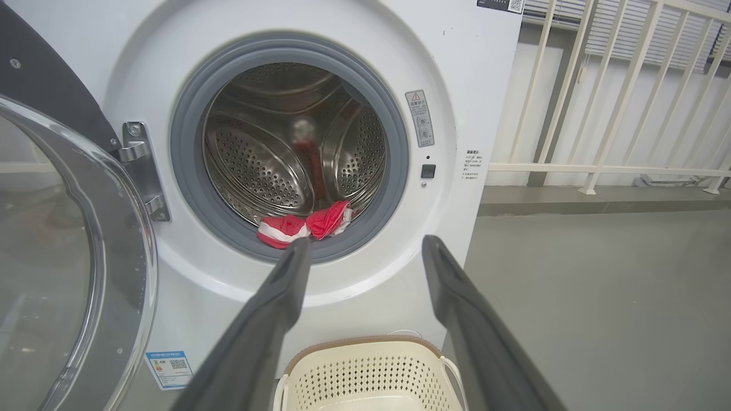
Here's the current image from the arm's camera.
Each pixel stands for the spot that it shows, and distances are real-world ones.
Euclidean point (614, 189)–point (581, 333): 125.2 centimeters
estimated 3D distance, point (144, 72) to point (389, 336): 56.3 centimeters
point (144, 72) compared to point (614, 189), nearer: Point (144, 72)
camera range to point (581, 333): 72.6 centimeters
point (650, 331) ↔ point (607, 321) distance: 11.2 centimeters
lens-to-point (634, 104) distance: 140.3 centimeters
